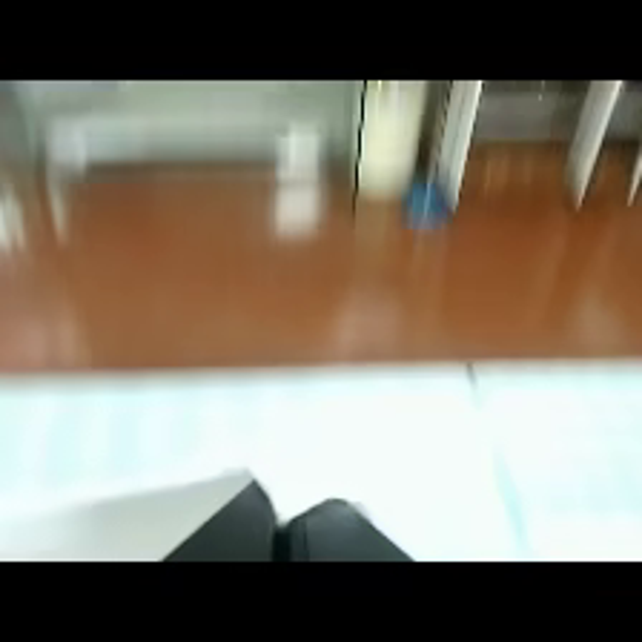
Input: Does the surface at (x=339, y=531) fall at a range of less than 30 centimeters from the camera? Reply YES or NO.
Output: YES.
